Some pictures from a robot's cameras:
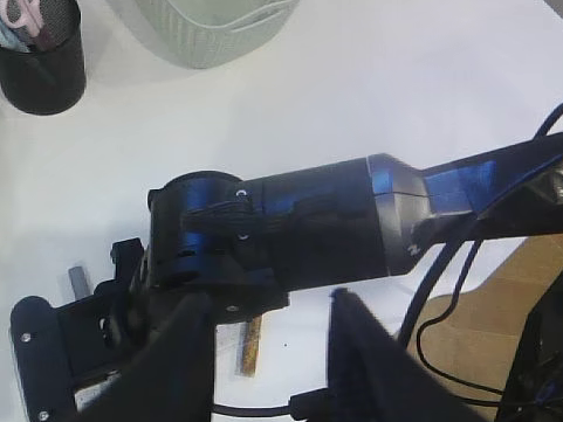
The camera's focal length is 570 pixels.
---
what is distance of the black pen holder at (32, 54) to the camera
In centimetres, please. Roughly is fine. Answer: 46 centimeters, roughly.
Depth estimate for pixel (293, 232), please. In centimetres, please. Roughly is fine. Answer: 28 centimeters, roughly.
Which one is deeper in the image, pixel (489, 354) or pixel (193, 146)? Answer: Pixel (489, 354).
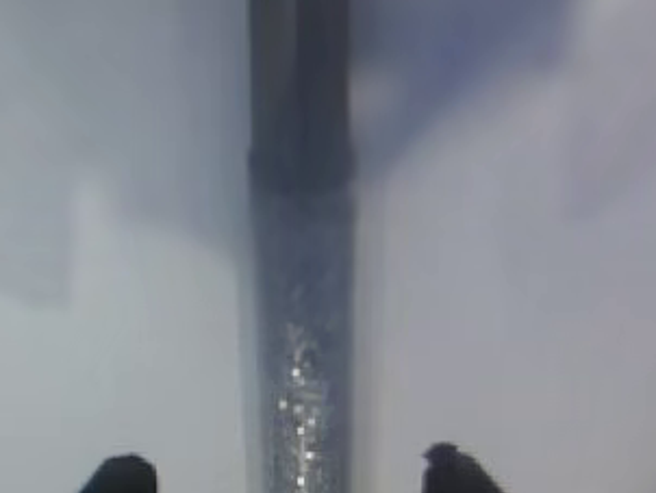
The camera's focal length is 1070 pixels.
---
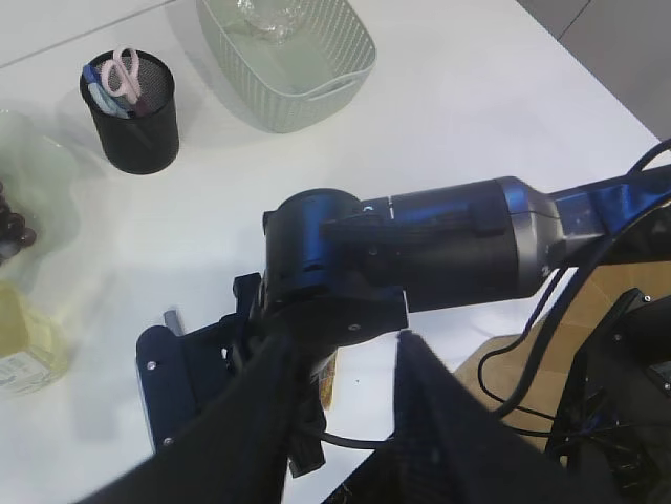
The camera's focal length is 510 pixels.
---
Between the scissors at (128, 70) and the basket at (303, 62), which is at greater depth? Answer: I think the basket.
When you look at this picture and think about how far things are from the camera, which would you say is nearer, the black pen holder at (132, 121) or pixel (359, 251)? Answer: Pixel (359, 251) is closer.
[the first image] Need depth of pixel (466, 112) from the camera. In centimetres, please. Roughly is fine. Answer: Pixel (466, 112) sits about 69 centimeters away.
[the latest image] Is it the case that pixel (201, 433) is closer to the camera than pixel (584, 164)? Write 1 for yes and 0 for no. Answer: 1
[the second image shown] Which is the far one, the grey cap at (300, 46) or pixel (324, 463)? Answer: The farther one is pixel (324, 463).
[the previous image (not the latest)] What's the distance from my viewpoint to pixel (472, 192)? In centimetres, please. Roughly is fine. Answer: It's roughly 15 centimeters from the lens.
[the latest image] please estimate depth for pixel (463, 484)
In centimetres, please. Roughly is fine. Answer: That's 6 centimeters.
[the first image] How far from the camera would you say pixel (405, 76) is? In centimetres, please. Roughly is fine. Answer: About 69 centimeters from the camera.
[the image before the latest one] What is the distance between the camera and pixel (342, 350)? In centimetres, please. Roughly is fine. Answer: 16 centimeters or so.
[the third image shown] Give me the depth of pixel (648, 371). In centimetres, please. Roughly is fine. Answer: Around 57 centimeters.
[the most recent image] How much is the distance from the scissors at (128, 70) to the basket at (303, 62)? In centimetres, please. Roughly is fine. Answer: ~24 centimeters
